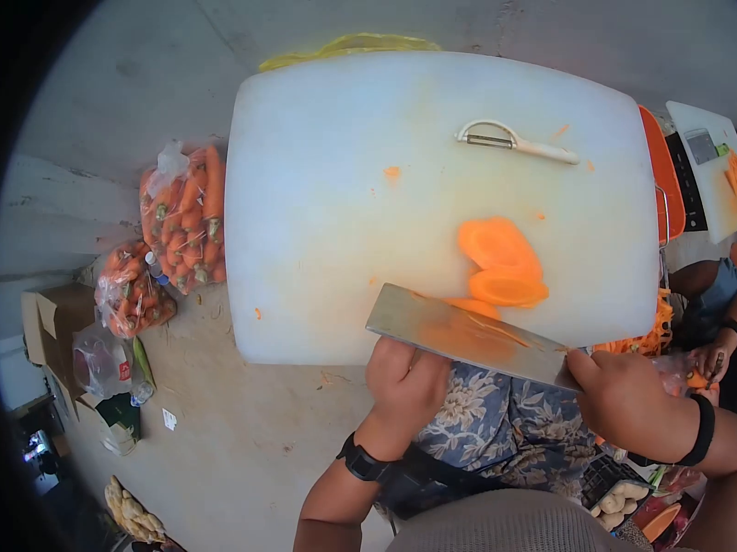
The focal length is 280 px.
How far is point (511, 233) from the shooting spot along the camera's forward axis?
251 millimetres

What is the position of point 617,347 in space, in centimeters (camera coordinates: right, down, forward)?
(54.4, 15.6, 43.0)

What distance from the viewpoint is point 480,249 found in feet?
0.830

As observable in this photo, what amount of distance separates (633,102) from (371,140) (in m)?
0.391

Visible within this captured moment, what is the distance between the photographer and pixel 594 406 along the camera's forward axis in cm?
14.9

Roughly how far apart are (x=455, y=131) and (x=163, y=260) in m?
0.713

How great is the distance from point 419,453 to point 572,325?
253 millimetres

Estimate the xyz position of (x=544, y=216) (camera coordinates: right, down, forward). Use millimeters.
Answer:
(184, -68, 255)

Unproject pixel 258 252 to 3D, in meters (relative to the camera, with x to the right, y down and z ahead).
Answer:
(-0.123, -0.026, 0.298)

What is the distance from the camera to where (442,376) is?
245 millimetres

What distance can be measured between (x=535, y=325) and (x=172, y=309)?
0.980 m

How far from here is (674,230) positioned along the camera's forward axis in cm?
32.3

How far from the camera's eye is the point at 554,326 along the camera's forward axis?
10.45 inches

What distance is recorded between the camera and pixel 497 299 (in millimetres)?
259

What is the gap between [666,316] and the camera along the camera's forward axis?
0.371 meters

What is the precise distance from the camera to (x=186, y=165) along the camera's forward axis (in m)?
0.486
